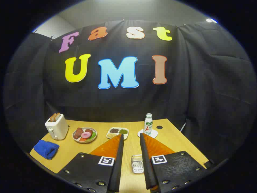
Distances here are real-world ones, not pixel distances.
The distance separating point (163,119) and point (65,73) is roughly 117.3 cm.
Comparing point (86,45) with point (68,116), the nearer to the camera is point (86,45).
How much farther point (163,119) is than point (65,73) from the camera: 21.1 cm.
